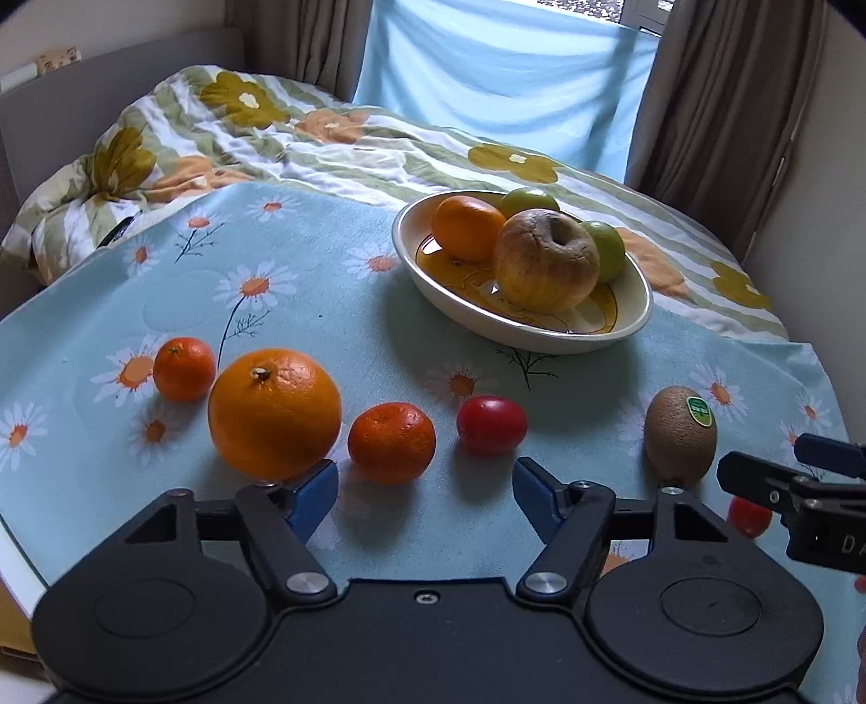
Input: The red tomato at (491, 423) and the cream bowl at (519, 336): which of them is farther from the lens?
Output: Probably the cream bowl.
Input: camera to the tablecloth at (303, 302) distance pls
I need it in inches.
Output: Approximately 10 inches.
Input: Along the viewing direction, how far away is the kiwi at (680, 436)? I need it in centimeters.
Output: That's 18 centimeters.
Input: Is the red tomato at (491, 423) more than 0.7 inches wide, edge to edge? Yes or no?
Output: Yes
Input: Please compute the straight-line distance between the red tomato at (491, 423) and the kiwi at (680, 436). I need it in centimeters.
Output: Close to 11 centimeters.
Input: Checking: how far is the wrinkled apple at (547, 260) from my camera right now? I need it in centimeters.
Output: Close to 22 centimeters.
